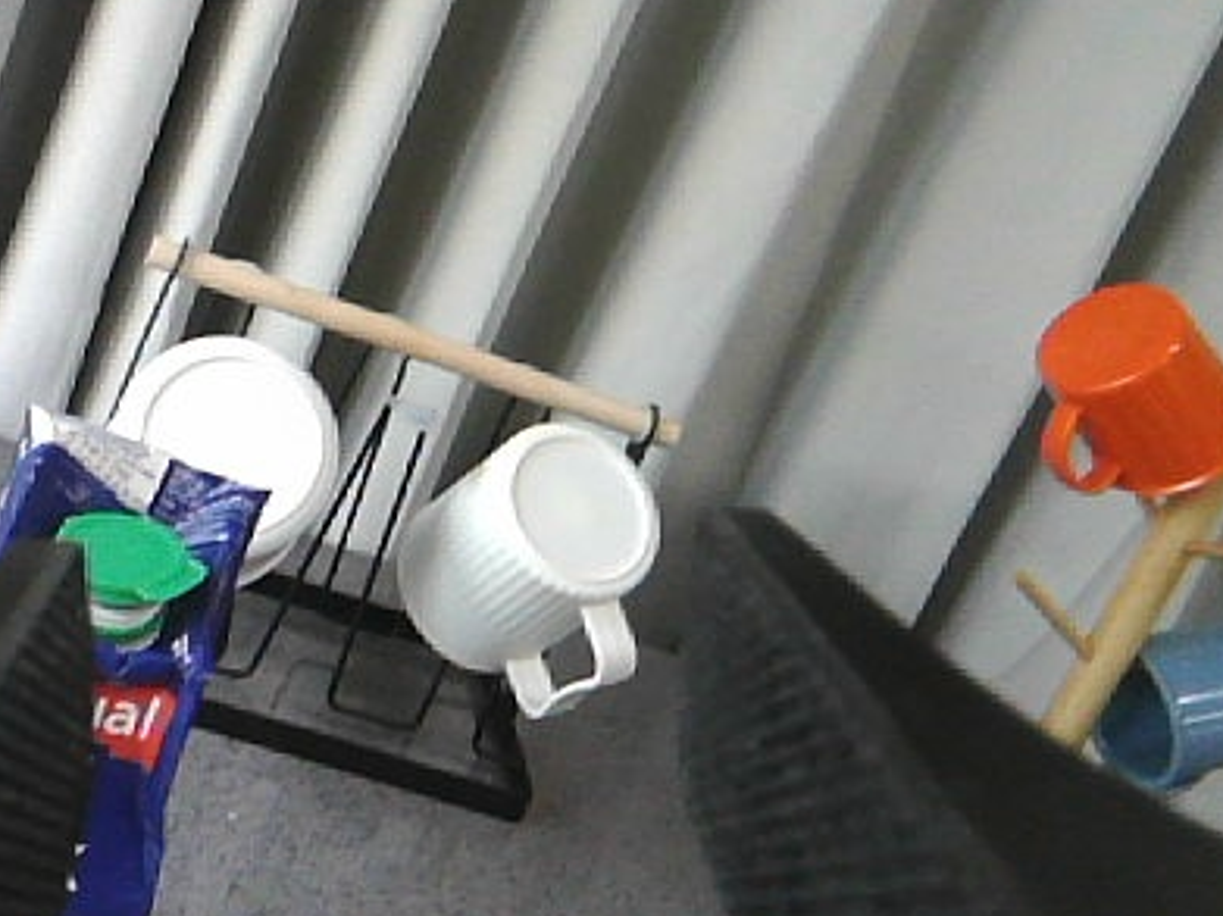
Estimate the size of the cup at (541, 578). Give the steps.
Real span ~ 11.7 cm
Edges: (445, 658), (649, 491)
Span in pixels = sqrt((649 - 445)**2 + (658 - 491)**2) = 264 px
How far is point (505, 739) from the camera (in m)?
0.708
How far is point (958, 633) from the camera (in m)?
0.901
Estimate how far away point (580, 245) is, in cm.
85.8
